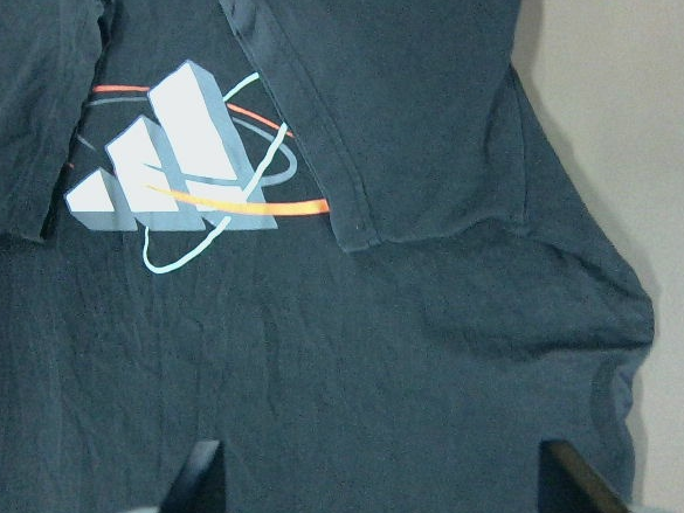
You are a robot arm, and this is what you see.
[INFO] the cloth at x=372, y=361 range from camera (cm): 34.2
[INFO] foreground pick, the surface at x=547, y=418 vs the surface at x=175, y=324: surface at x=547, y=418
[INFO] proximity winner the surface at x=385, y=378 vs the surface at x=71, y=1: surface at x=385, y=378
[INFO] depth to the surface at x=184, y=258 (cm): 37.6
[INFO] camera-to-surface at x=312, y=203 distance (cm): 35.5
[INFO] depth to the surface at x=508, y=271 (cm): 32.4
